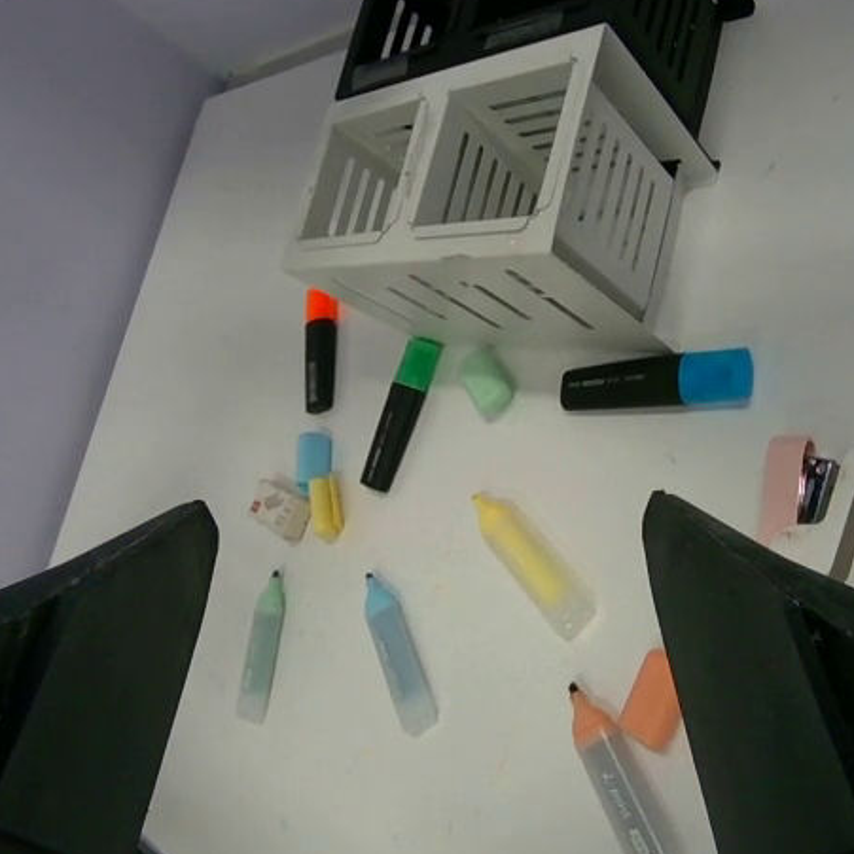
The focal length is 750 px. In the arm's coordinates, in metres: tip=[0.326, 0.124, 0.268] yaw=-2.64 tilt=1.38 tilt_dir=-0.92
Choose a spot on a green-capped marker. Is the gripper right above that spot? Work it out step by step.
Green-capped marker: pixel (415, 373)
Where the gripper would land: (798, 654)
Offset right in the picture ≈ -0.199 m
Offset up in the picture ≈ 0.197 m
Picture right, in the arm's axes = (cos(yaw), sin(yaw)) = (cos(-2.64), sin(-2.64)) = (-0.877, -0.481)
Picture up, in the arm's axes = (-sin(yaw), cos(yaw)) = (0.481, -0.877)
Move = offset right · picture right + offset up · picture up = -0.199 · (-0.877, -0.481) + 0.197 · (0.481, -0.877) = (0.269, -0.077) m
Goal = tip + move = (0.326, 0.124) + (0.269, -0.077) = (0.595, 0.047) m
Distance to move = √(0.269² + (-0.077)²) = 0.280 m
Lined up (within 0.02 m)? 0.280 ≥ 0.02, so no
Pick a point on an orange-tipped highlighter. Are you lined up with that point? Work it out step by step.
Orange-tipped highlighter: pixel (637, 818)
Where the gripper would land: (798, 654)
Offset right in the picture ≈ -0.081 m
Offset up in the picture ≈ -0.064 m
Picture right, in the arm's axes = (cos(yaw), sin(yaw)) = (cos(-2.64), sin(-2.64)) = (-0.877, -0.481)
Picture up, in the arm's axes = (-sin(yaw), cos(yaw)) = (0.481, -0.877)
Move = offset right · picture right + offset up · picture up = -0.081 · (-0.877, -0.481) + (-0.064) · (0.481, -0.877) = (0.040, 0.095) m
Goal = tip + move = (0.326, 0.124) + (0.040, 0.095) = (0.366, 0.219) m
Distance to move = √(0.040² + 0.095²) = 0.103 m
Lined up (within 0.02 m)? 0.103 ≥ 0.02, so no
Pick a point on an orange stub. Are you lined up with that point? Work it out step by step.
Orange stub: pixel (650, 714)
Where the gripper would land: (798, 654)
Offset right in the picture ≈ -0.064 m
Offset up in the picture ≈ -0.022 m
Picture right, in the arm's axes = (cos(yaw), sin(yaw)) = (cos(-2.64), sin(-2.64)) = (-0.877, -0.481)
Picture up, in the arm's axes = (-sin(yaw), cos(yaw)) = (0.481, -0.877)
Move = offset right · picture right + offset up · picture up = -0.064 · (-0.877, -0.481) + (-0.022) · (0.481, -0.877) = (0.046, 0.050) m
Goal = tip + move = (0.326, 0.124) + (0.046, 0.050) = (0.372, 0.174) m
Distance to move = √(0.046² + 0.050²) = 0.068 m
Lined up (within 0.02 m)? 0.068 ≥ 0.02, so no
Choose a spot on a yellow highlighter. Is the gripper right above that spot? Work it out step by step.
Yellow highlighter: pixel (536, 567)
Where the gripper would land: (798, 654)
Offset right in the picture ≈ -0.120 m
Offset up in the picture ≈ 0.056 m
Picture right, in the arm's axes = (cos(yaw), sin(yaw)) = (cos(-2.64), sin(-2.64)) = (-0.877, -0.481)
Picture up, in the arm's axes = (-sin(yaw), cos(yaw)) = (0.481, -0.877)
Move = offset right · picture right + offset up · picture up = -0.120 · (-0.877, -0.481) + 0.056 · (0.481, -0.877) = (0.132, 0.009) m
Goal = tip + move = (0.326, 0.124) + (0.132, 0.009) = (0.458, 0.133) m
Distance to move = √(0.132² + 0.009²) = 0.132 m
Lined up (within 0.02 m)? 0.132 ≥ 0.02, so no
